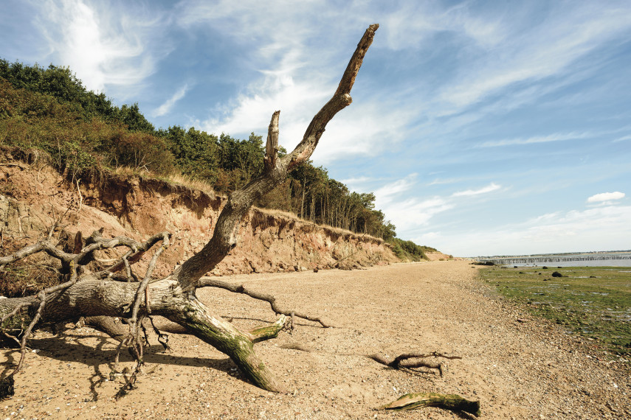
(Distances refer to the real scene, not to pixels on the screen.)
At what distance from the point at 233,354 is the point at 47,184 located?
11735 mm

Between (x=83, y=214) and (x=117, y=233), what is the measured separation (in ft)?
4.55

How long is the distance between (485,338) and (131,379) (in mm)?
7613

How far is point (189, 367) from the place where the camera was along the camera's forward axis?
4414 millimetres

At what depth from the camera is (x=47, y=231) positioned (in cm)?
759

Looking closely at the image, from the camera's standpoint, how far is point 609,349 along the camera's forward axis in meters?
7.00

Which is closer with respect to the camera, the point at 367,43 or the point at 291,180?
the point at 367,43

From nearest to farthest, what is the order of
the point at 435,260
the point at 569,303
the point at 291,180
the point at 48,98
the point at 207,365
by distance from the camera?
1. the point at 207,365
2. the point at 569,303
3. the point at 48,98
4. the point at 291,180
5. the point at 435,260

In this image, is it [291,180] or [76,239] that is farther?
[291,180]

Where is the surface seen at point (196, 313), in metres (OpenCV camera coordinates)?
(-1.69, 1.47, 4.24)

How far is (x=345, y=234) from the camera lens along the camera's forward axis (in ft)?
114

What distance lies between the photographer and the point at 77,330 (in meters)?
5.57

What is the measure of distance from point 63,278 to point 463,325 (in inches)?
378

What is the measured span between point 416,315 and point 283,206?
68.9 feet

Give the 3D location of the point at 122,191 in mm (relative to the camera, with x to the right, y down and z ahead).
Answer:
(-9150, -859, 14180)

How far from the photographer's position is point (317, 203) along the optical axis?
39.2 metres

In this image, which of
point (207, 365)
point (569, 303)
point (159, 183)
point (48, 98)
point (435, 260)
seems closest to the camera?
point (207, 365)

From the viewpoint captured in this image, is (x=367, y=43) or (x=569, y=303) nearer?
(x=367, y=43)

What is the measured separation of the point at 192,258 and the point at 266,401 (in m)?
2.22

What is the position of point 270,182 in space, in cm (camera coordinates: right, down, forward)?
(-63, -39, 421)

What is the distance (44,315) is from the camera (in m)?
4.19

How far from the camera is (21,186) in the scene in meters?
10.3

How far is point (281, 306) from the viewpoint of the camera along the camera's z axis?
368 inches
